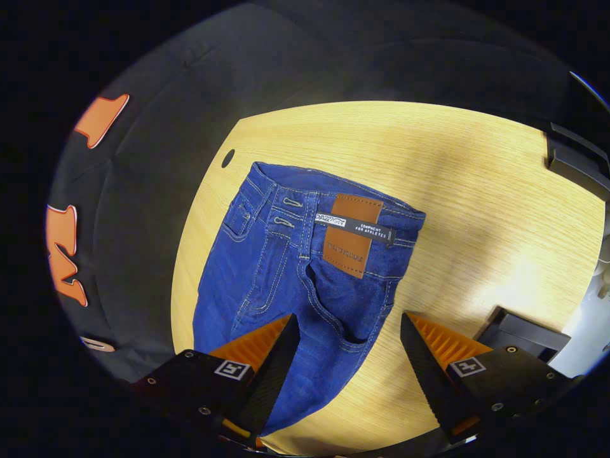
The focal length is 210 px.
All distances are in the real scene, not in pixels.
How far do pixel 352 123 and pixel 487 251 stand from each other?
7.98 inches

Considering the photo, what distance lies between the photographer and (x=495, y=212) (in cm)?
9.5

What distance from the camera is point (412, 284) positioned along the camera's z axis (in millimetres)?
125

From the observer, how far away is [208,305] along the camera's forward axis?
303mm

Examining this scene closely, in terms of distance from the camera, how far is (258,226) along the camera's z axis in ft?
0.799

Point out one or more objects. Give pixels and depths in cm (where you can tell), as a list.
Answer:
- jeans (292, 273): 18.5 cm
- waist (316, 206)

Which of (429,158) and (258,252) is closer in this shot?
(429,158)

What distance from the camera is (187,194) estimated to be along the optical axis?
19.55 inches

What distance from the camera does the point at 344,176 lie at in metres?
0.188

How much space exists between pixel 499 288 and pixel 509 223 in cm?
5.3

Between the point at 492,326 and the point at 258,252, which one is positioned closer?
the point at 492,326

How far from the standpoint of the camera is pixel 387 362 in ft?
0.388

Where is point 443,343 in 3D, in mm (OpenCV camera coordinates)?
(72, 73, 75)

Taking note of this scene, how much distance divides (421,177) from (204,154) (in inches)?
21.35

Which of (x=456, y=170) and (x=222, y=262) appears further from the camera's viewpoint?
(x=222, y=262)

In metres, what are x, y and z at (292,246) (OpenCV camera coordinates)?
(-0.012, 0.019, 0.192)

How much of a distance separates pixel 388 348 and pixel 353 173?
17.7 centimetres

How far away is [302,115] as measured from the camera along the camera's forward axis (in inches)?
10.70
